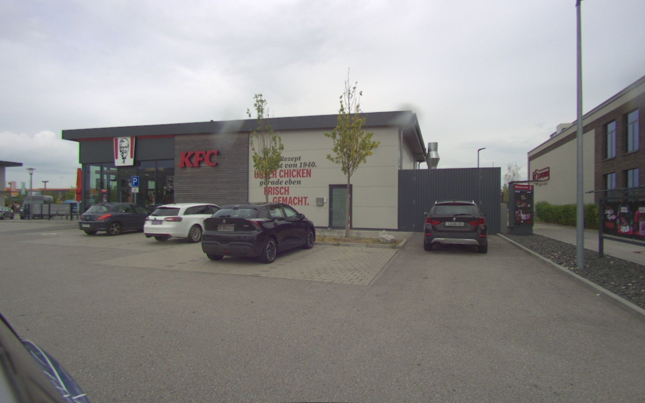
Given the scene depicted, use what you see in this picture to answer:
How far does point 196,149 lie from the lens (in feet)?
68.3

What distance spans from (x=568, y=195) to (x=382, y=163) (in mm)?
17790

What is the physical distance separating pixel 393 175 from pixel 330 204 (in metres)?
3.65

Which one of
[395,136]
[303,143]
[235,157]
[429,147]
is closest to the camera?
[395,136]

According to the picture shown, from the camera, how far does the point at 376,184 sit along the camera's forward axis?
16969 millimetres

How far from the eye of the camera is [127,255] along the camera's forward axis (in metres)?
9.91

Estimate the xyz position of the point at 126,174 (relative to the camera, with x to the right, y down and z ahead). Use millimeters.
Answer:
(-12547, -1667, 22002)

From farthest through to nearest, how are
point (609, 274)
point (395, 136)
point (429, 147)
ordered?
point (429, 147)
point (395, 136)
point (609, 274)

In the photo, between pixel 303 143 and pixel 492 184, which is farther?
pixel 303 143

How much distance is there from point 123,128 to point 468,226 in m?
22.4

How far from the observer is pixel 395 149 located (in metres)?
16.7

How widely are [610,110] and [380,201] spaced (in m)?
14.4

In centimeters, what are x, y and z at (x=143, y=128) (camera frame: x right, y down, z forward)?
(-1135, -458, 2189)

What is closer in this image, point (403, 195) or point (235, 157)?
point (403, 195)

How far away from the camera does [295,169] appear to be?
1852cm

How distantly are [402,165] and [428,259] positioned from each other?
27.3 ft

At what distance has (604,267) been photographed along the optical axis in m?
7.27

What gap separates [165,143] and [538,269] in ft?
69.3

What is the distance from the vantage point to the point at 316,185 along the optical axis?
712 inches

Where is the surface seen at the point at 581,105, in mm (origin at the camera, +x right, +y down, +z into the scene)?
(5892, -2046, 7471)

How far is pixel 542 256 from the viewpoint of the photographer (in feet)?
28.2

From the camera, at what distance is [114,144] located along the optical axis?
2306 cm

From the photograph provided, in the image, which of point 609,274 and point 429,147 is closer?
point 609,274
